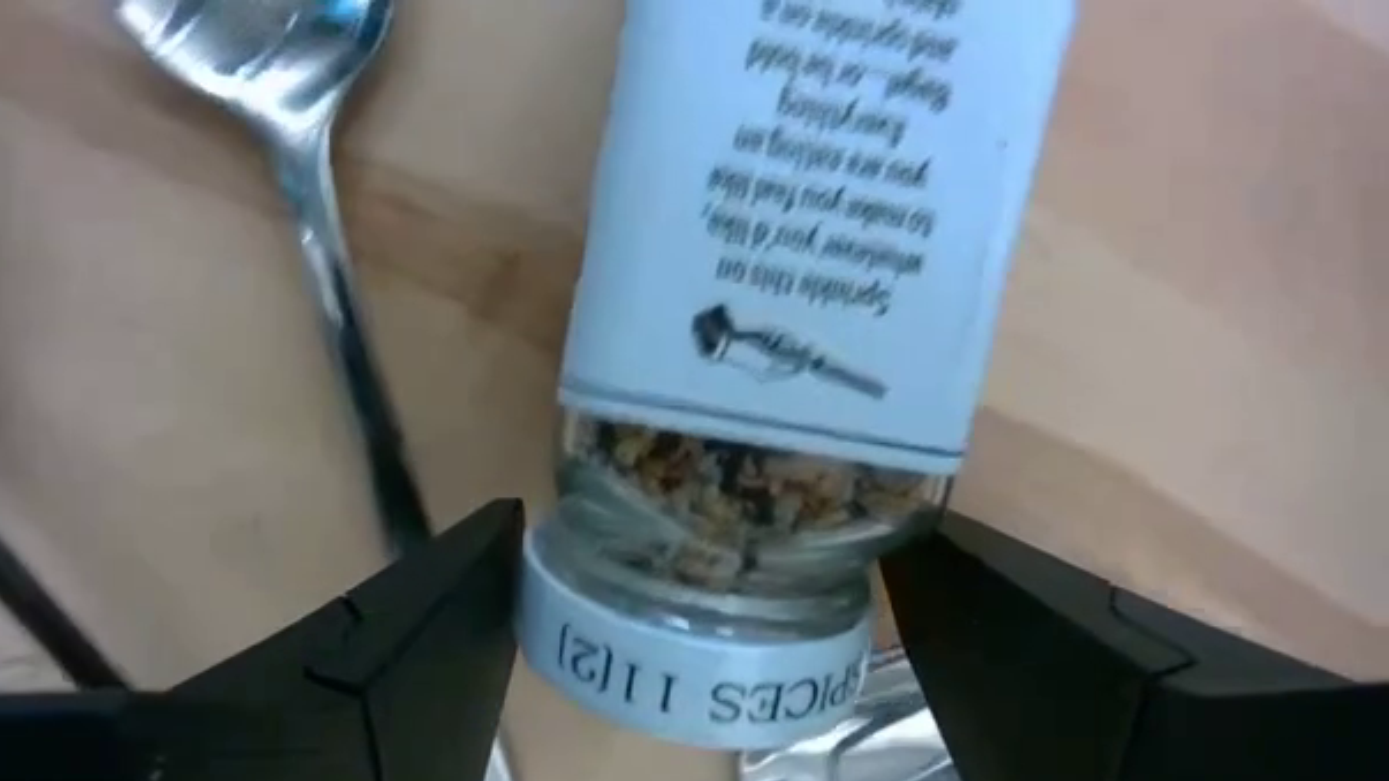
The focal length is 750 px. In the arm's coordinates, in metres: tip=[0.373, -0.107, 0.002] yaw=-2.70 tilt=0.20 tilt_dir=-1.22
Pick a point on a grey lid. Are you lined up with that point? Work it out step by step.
Grey lid: at (699, 669)
Going straight down, the gripper lands at: (722, 539)
Gap right in the image ≈ -0.006 m
Gap up in the image ≈ -0.003 m
Image right, in the arm's axes = (cos(yaw), sin(yaw)) = (cos(-2.70), sin(-2.70)) = (-0.904, -0.427)
Image up, in the arm's axes = (-sin(yaw), cos(yaw)) = (0.427, -0.904)
Move = gap right × image right + gap up × image up = -0.006 × (-0.904, -0.427) + (-0.003) × (0.427, -0.904) = (0.004, 0.005) m
Target = tip + move = (0.373, -0.107) + (0.004, 0.005) = (0.377, -0.102) m
Length of the move = √(0.004² + 0.005²) = 0.006 m
Lined up (within 0.02 m)? 0.006 < 0.02, so yes
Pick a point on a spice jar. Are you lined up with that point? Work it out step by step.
Spice jar: at (802, 275)
Going straight down, the gripper lands at: (722, 539)
Gap right in the image ≈ 0.003 m
Gap up in the image ≈ 0.037 m
Image right, in the arm's axes = (cos(yaw), sin(yaw)) = (cos(-2.70), sin(-2.70)) = (-0.904, -0.427)
Image up, in the arm's axes = (-sin(yaw), cos(yaw)) = (0.427, -0.904)
Move = gap right × image right + gap up × image up = 0.003 × (-0.904, -0.427) + 0.037 × (0.427, -0.904) = (0.013, -0.035) m
Target = tip + move = (0.373, -0.107) + (0.013, -0.035) = (0.386, -0.142) m
Length of the move = √(0.013² + (-0.035)²) = 0.037 m
Lined up (within 0.02 m)? 0.037 ≥ 0.02, so no
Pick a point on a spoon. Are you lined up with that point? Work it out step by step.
Spoon: at (309, 139)
Going straight down, the gripper lands at: (722, 539)
Gap right in the image ≈ -0.057 m
Gap up in the image ≈ 0.056 m
Image right, in the arm's axes = (cos(yaw), sin(yaw)) = (cos(-2.70), sin(-2.70)) = (-0.904, -0.427)
Image up, in the arm's axes = (-sin(yaw), cos(yaw)) = (0.427, -0.904)
Move = gap right × image right + gap up × image up = -0.057 × (-0.904, -0.427) + 0.056 × (0.427, -0.904) = (0.075, -0.026) m
Target = tip + move = (0.373, -0.107) + (0.075, -0.026) = (0.448, -0.133) m
Length of the move = √(0.075² + (-0.026)²) = 0.079 m
Lined up (within 0.02 m)? 0.079 ≥ 0.02, so no
